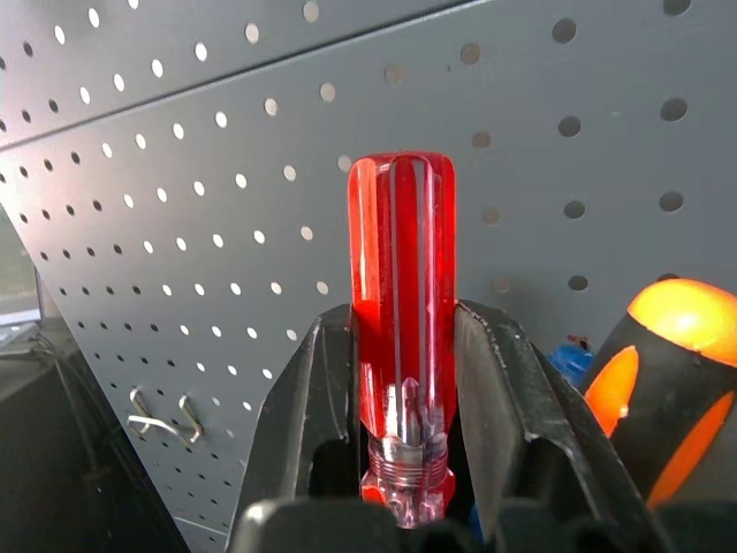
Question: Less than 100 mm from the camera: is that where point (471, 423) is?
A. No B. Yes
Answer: B

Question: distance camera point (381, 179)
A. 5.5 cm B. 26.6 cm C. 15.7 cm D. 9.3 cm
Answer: D

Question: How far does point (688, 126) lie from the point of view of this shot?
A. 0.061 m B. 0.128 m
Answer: B

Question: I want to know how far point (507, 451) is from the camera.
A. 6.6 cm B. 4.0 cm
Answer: A

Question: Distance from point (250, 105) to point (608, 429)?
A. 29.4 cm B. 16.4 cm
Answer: B

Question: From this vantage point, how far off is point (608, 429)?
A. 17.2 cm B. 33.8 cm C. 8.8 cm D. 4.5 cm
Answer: C

